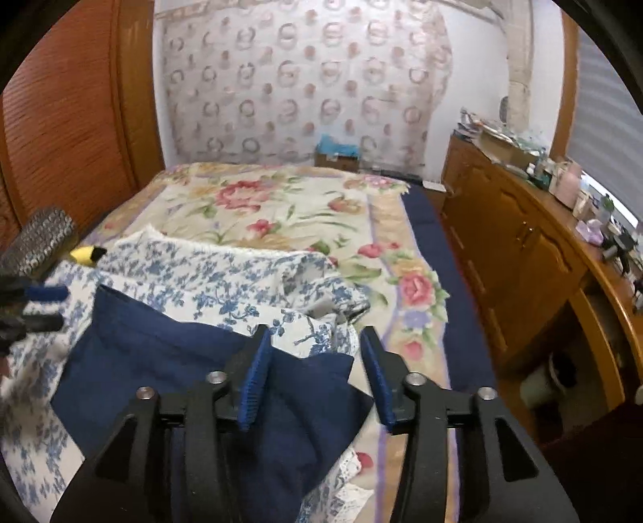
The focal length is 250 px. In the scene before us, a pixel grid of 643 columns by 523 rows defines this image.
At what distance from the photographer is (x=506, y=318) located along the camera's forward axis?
2.971 feet

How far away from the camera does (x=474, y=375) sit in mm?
443

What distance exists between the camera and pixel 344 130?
1.632 meters

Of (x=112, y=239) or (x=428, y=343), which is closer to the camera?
(x=428, y=343)

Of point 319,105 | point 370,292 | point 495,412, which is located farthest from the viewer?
point 319,105

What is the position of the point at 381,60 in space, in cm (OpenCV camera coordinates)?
(45.8, -142.2, 122.6)

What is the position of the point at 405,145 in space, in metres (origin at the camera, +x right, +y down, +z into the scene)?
(0.675, -0.911, 1.606)

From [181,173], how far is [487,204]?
5.607ft

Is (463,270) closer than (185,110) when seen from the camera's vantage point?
Yes

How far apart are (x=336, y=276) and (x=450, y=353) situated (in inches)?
13.40

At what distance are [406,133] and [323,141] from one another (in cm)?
62.5

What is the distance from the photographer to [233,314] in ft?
0.805

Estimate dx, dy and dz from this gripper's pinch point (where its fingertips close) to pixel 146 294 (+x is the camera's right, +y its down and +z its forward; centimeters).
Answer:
(-21.0, -0.2, 12.6)

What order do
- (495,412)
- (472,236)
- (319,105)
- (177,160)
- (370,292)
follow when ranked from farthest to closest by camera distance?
1. (177,160)
2. (319,105)
3. (472,236)
4. (370,292)
5. (495,412)

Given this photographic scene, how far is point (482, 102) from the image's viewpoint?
4.151ft

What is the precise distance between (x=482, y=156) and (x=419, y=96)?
641 mm

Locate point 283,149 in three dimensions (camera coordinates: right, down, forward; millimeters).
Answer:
(-241, -915, 1770)

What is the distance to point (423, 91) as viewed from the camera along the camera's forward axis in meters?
1.304

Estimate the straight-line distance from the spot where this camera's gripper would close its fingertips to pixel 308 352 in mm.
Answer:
99

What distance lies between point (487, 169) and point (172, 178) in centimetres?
174.9

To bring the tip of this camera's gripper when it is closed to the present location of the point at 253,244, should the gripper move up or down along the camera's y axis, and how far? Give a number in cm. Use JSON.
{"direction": "up", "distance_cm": 10.7}

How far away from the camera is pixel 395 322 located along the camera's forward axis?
55.3cm

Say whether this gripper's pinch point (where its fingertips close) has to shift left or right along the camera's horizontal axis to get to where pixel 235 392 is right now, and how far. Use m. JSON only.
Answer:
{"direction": "left", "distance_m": 0.026}

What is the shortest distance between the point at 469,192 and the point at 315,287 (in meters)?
1.379

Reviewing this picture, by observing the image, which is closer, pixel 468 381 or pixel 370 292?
pixel 468 381

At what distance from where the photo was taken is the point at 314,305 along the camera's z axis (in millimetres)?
508

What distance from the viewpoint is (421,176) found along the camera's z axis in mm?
1756
